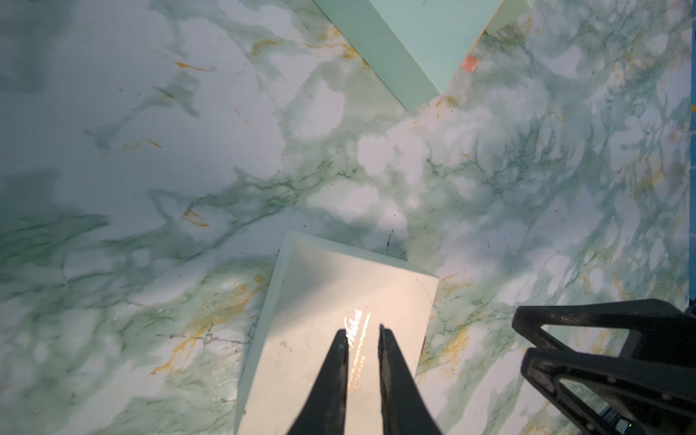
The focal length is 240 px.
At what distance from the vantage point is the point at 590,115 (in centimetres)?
27.0

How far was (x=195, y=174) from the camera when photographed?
128 millimetres

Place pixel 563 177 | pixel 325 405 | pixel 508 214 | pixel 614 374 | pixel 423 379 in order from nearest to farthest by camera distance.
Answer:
pixel 325 405 → pixel 614 374 → pixel 423 379 → pixel 508 214 → pixel 563 177

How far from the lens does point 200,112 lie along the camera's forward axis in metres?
0.127

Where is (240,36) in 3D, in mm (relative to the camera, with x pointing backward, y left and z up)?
(-132, 62, 87)

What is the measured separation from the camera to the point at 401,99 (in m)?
0.169

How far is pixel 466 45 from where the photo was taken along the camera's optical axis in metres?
0.150

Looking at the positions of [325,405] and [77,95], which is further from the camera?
[77,95]

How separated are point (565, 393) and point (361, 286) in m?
0.112

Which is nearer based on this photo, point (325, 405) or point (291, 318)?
point (325, 405)

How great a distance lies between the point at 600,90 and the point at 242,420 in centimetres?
42.8

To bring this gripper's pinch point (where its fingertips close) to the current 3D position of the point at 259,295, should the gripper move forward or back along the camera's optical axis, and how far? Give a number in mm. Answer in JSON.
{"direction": "forward", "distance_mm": 48}

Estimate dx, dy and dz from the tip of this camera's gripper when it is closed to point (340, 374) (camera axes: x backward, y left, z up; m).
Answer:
(0.022, 0.005, 0.004)

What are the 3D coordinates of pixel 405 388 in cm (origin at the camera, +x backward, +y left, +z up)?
(-6.6, -1.4, -4.6)

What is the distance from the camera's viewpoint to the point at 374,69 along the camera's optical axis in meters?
0.163

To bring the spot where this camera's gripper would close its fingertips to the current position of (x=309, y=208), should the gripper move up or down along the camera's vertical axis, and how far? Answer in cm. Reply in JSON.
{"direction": "up", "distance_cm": 5.0}

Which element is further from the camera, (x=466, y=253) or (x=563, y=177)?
(x=563, y=177)

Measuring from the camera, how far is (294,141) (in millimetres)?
146

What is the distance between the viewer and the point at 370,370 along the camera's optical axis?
0.136 m

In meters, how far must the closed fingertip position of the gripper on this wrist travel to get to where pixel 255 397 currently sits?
0.060

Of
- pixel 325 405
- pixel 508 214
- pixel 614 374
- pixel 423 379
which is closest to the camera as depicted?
pixel 325 405

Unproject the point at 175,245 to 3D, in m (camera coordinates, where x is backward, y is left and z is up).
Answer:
(-0.126, 0.093, -0.018)

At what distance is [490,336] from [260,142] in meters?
0.244

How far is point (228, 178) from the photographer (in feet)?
0.438

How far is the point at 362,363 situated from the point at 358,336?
0.050ft

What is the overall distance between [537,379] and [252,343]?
0.510 ft
